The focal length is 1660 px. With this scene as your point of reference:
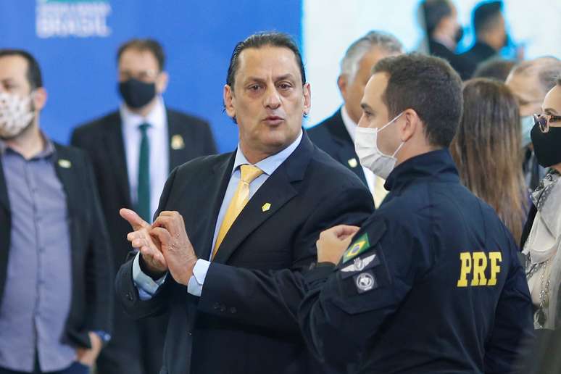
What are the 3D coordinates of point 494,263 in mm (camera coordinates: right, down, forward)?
(603, 215, 4666)

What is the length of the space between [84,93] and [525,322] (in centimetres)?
699

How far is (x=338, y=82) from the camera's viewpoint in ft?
29.5

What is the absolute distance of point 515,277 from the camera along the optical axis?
192 inches

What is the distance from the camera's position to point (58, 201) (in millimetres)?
9042

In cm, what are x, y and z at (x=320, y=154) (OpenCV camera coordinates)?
(13, -11, 556)

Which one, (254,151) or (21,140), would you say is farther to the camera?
(21,140)

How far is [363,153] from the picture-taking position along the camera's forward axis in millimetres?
5217

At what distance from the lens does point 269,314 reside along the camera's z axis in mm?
5039

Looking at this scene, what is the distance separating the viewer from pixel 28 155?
9.10m

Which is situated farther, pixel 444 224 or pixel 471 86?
pixel 471 86

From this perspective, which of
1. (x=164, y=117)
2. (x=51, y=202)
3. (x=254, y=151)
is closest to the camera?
(x=254, y=151)

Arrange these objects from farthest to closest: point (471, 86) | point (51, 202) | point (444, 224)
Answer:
point (51, 202) → point (471, 86) → point (444, 224)

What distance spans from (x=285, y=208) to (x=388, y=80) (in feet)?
1.78

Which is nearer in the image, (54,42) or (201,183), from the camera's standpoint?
(201,183)

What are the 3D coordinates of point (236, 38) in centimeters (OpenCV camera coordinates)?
(-30, -103, 1151)

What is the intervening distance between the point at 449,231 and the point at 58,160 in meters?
4.99

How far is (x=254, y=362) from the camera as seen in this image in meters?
5.12

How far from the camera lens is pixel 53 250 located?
8.94 metres

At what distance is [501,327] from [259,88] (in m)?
1.27

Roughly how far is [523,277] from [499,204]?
2.26 meters

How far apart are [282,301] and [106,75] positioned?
6.65 meters

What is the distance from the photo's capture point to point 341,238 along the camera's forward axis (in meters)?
4.84
